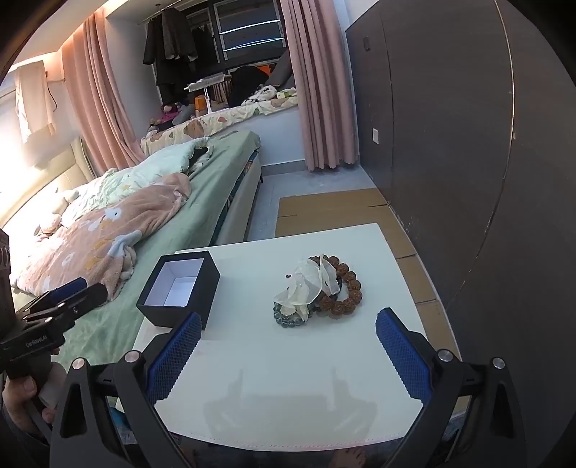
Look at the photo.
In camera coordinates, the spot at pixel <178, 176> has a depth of 73.0 cm.
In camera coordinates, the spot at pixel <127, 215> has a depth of 53.8 cm.
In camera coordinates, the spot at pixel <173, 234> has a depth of 54.7 cm.
